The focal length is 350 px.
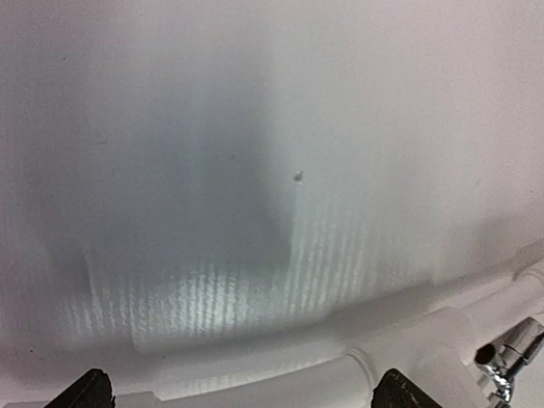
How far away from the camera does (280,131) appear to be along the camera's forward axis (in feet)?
0.414

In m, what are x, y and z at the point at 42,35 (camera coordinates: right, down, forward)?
(-0.074, -0.056, 0.090)

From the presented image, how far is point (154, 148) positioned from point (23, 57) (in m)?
0.057

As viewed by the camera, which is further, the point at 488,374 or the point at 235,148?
the point at 488,374

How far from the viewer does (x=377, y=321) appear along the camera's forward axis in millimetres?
165

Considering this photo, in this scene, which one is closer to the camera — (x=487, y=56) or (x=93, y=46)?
(x=93, y=46)

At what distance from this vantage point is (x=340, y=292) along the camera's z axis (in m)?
0.152

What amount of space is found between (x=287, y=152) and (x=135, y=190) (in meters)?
0.056

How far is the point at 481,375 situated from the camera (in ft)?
0.742

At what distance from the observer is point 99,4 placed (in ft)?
0.309

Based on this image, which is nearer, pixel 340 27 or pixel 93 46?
pixel 93 46

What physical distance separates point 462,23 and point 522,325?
0.219m

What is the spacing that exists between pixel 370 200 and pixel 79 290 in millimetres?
121

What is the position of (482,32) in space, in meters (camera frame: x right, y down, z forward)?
(0.114, -0.091, 0.152)

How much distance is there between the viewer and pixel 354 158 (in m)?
0.139

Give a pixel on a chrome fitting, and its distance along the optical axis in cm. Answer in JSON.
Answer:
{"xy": [509, 359], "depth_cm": 21.0}

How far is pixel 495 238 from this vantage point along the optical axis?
188 millimetres

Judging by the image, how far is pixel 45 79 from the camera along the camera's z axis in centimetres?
9.4
